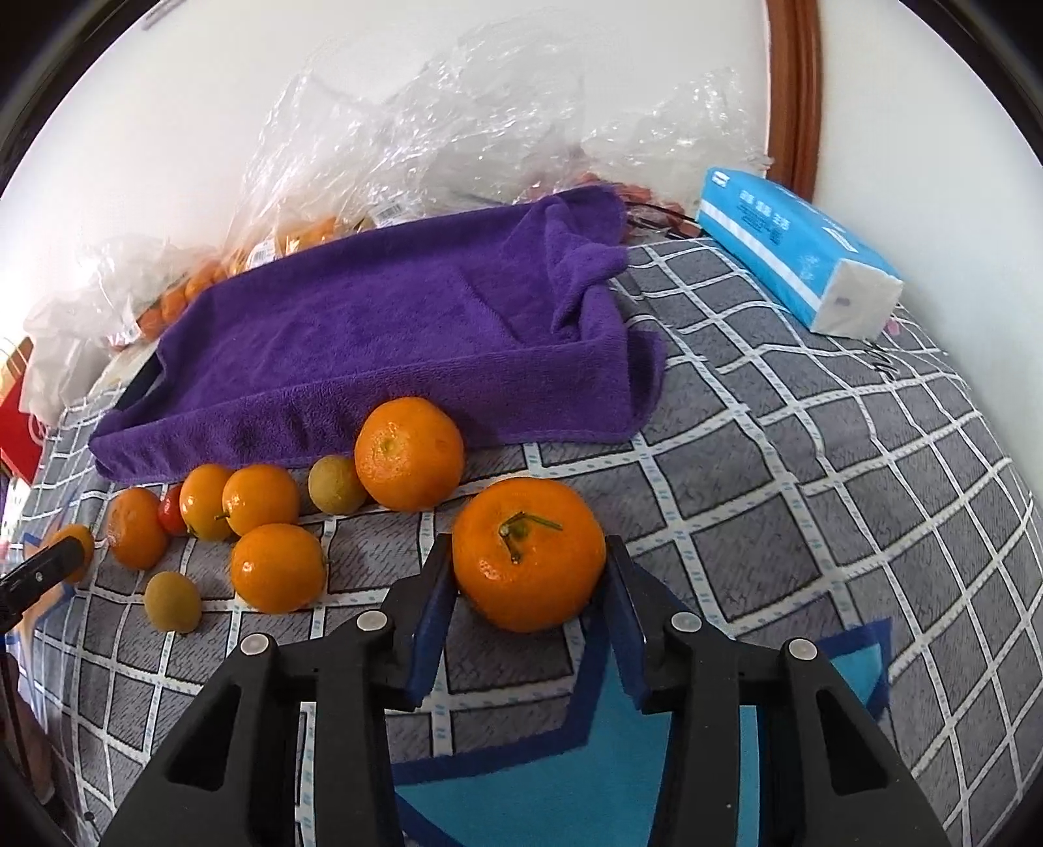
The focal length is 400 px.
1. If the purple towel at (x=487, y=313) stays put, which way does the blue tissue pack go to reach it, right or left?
Left.
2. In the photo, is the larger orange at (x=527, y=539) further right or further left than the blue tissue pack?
Left.
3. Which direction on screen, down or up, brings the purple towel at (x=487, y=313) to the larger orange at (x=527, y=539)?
Down.
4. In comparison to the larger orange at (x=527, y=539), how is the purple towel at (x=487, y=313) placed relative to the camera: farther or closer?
Farther.
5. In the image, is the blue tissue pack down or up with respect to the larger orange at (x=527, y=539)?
Up.
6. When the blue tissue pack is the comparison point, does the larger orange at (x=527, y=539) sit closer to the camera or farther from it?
Closer.
